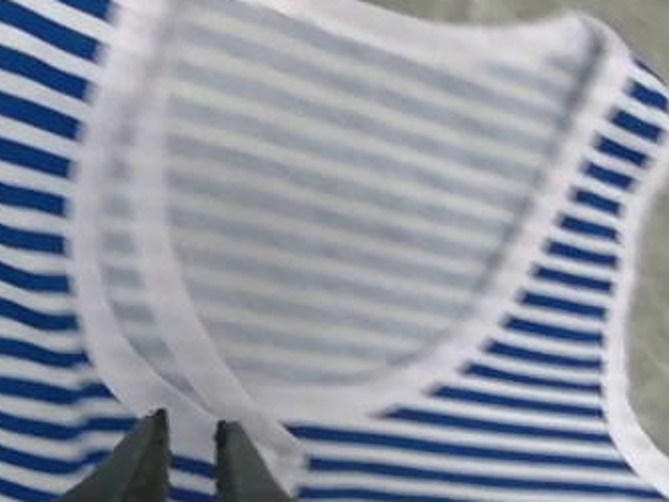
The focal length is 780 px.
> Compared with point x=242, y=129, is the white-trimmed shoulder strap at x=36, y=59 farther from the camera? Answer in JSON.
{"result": false}
